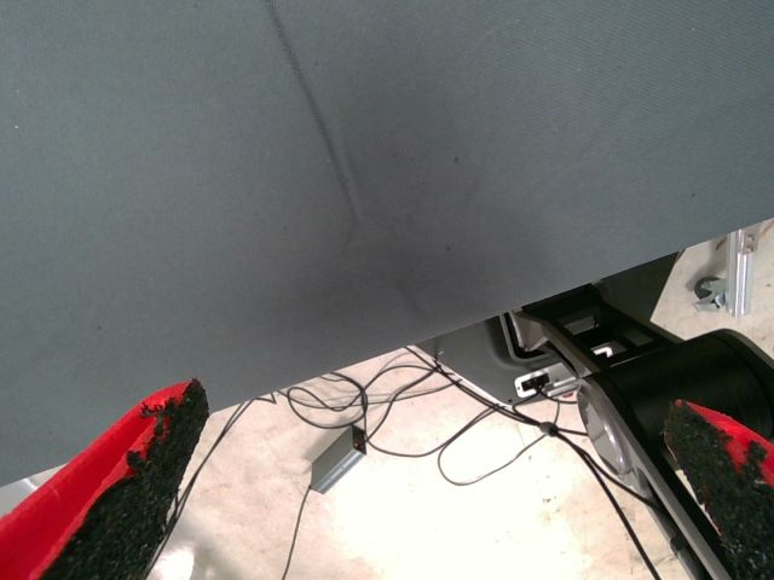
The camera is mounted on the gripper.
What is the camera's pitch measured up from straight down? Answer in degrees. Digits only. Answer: 28
